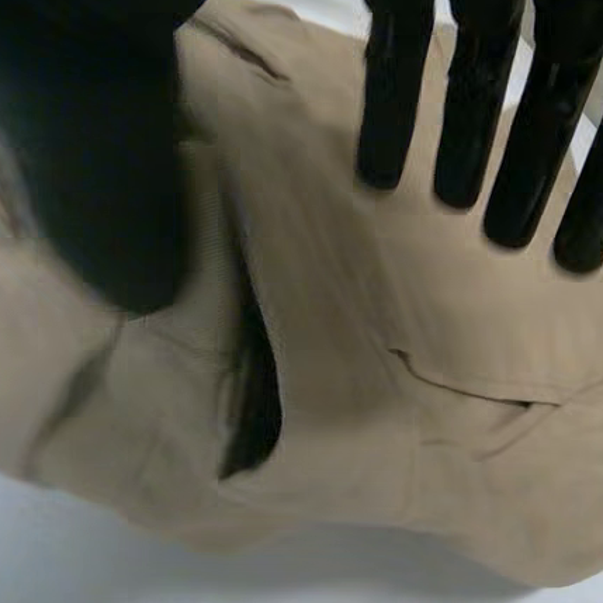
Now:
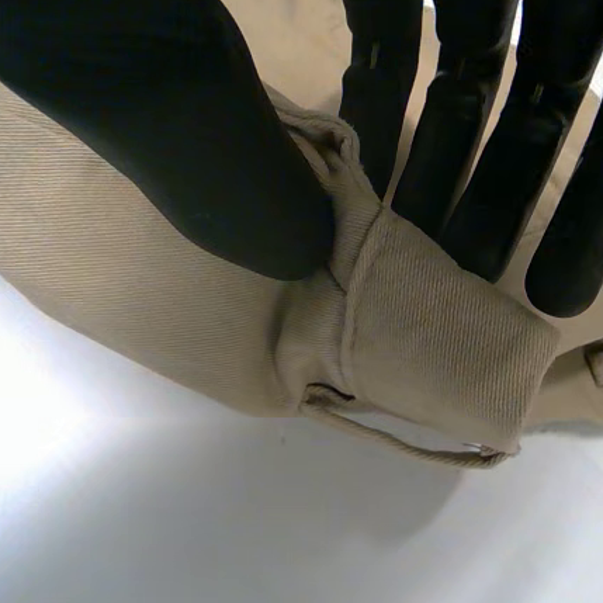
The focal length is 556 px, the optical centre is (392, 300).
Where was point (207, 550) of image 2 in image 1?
out of view
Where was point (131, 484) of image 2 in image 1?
out of view
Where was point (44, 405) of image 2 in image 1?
out of view
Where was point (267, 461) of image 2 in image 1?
out of view
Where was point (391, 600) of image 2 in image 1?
out of view
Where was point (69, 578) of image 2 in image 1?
out of view
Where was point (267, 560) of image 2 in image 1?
out of view
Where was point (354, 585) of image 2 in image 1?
out of view
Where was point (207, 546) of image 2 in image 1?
out of view
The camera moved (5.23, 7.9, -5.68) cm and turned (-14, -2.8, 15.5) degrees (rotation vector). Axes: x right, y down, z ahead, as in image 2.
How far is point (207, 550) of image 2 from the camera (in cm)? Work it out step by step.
Same point in image 1: out of view, so can't triangulate
Depth ≈ 16.7 cm
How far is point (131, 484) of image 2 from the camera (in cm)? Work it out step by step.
Same point in image 1: out of view, so can't triangulate
Depth ≈ 16.9 cm
